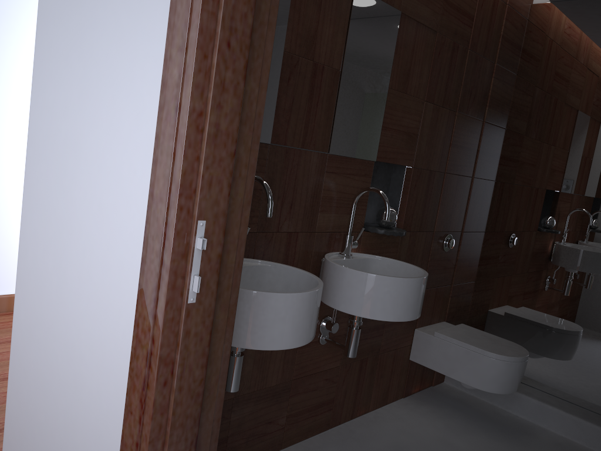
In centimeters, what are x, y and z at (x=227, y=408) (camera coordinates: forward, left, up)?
(194, 27, -68)

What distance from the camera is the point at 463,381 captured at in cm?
265

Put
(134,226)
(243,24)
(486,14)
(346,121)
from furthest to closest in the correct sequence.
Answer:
1. (486,14)
2. (346,121)
3. (134,226)
4. (243,24)

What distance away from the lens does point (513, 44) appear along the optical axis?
298cm

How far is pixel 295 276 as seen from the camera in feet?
5.83

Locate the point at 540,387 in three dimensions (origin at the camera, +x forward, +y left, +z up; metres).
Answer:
(2.99, -1.38, -0.93)

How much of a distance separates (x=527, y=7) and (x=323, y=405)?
249 cm

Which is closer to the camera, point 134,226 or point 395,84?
point 134,226

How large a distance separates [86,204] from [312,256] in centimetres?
112

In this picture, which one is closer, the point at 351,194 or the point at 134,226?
the point at 134,226

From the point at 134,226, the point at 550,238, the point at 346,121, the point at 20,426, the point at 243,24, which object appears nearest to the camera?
the point at 243,24

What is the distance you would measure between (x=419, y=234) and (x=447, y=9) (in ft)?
3.58

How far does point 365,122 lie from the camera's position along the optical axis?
2.18 m

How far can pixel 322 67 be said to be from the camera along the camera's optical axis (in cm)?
194

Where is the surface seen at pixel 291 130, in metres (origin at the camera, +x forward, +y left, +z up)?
(1.89, 0.03, 0.35)

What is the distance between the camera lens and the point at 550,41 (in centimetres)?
297

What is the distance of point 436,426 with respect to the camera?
2655 millimetres

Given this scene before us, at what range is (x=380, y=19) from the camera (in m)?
2.11

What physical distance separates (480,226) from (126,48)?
2.60 meters

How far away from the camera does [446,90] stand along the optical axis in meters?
2.59

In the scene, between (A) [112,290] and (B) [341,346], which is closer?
(A) [112,290]

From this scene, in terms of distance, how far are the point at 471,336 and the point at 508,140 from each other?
3.94 ft

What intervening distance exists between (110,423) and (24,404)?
484 mm
